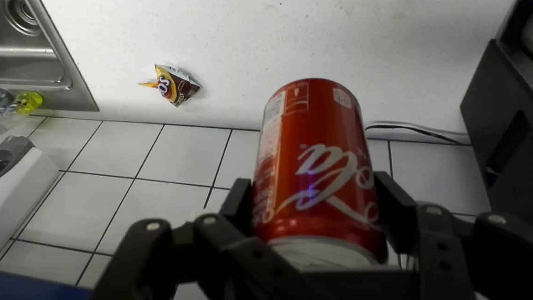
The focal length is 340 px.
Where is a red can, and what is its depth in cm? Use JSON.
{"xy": [314, 212], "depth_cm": 12.4}
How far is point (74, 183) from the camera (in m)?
0.857
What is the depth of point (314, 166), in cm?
14.0
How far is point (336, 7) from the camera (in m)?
0.637
